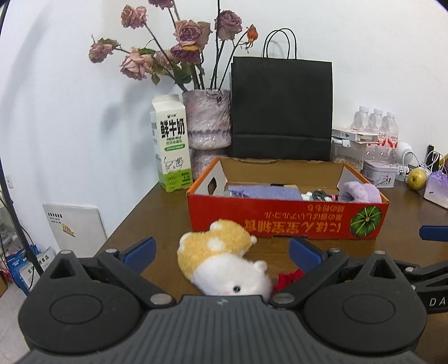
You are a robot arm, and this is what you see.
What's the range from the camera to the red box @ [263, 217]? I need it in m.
0.300 metres
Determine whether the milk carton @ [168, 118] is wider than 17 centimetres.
no
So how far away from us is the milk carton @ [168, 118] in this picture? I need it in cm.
44.3 centimetres
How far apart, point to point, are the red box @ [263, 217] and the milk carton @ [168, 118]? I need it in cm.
30.6 centimetres
